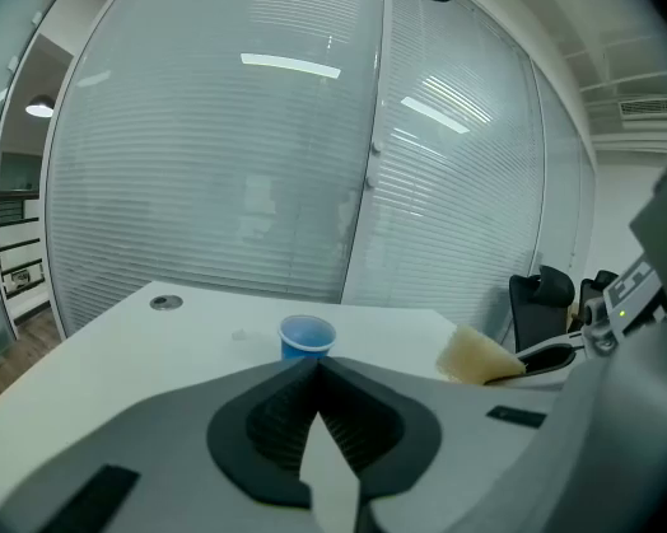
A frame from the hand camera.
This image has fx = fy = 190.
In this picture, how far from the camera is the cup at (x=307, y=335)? approximately 22.5 centimetres
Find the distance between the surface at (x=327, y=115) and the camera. approximately 39.3 centimetres
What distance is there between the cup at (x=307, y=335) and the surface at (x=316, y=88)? approximately 54.2 centimetres
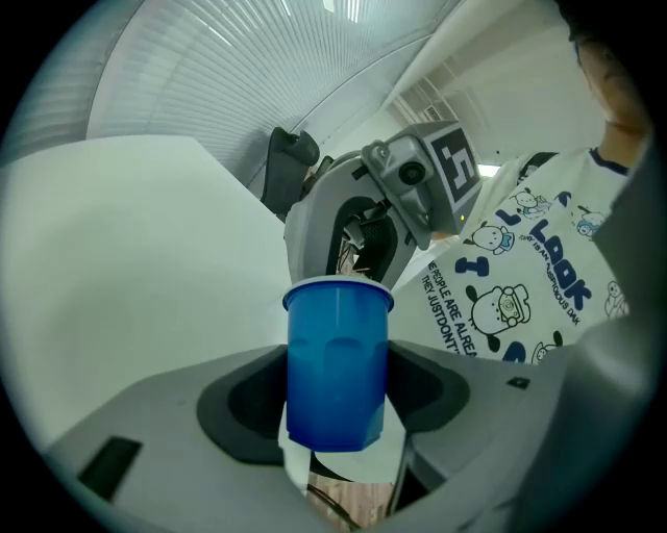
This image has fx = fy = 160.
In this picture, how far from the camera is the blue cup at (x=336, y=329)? approximately 8.6 centimetres
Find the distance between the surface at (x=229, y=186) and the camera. approximately 30.6 centimetres
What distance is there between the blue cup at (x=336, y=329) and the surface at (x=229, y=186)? approximately 39.0 centimetres
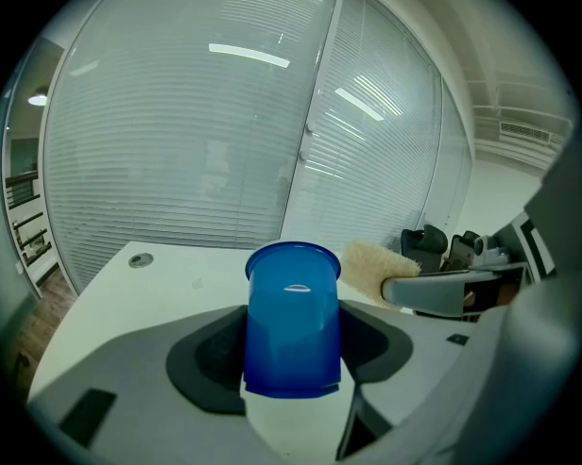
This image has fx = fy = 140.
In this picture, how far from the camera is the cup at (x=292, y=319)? approximately 8.0 centimetres
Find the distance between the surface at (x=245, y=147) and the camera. approximately 35.6 centimetres
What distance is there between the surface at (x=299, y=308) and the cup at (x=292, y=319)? approximately 0.8 centimetres
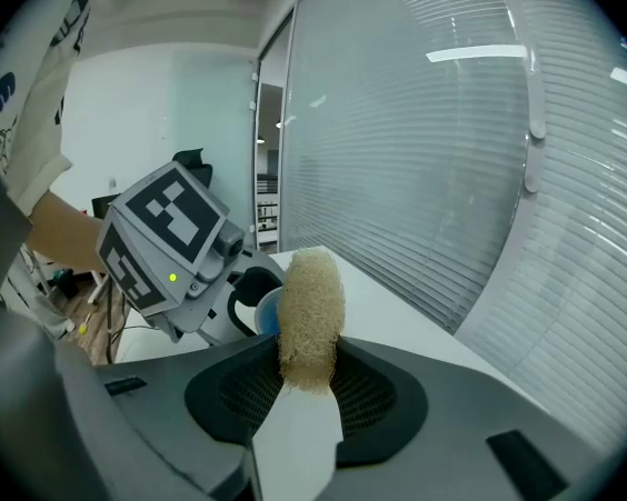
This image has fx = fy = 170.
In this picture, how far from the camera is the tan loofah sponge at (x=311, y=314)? approximately 9.2 centimetres
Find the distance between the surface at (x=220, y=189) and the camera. approximately 146.9 centimetres
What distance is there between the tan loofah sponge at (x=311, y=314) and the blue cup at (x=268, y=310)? approximately 8.3 centimetres
